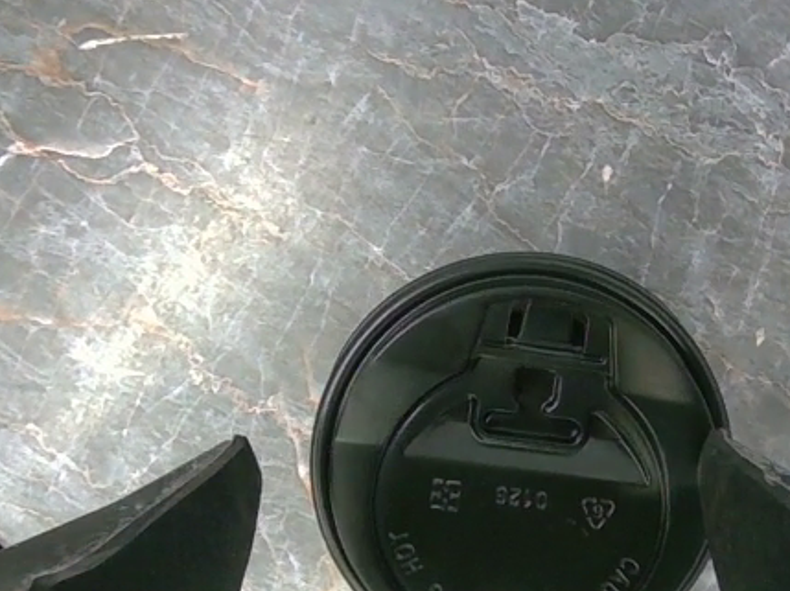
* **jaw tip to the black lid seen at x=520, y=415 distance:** 0.012 m.
